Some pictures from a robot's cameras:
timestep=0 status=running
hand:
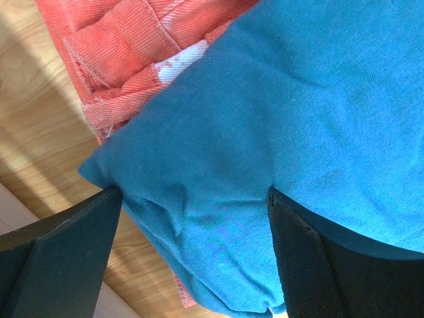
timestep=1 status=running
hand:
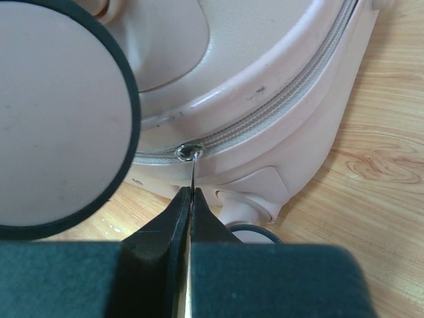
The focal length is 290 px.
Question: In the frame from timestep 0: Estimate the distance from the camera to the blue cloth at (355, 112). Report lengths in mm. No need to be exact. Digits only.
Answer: 126

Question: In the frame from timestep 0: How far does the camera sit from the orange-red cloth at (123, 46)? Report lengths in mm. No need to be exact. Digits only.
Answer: 123

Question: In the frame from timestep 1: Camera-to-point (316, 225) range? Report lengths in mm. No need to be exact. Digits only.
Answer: 203

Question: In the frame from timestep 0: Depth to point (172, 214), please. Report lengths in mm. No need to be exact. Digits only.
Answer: 141

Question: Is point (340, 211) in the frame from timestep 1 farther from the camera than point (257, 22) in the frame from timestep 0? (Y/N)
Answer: Y.

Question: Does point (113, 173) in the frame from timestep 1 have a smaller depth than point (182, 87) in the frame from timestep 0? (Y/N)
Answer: Y.

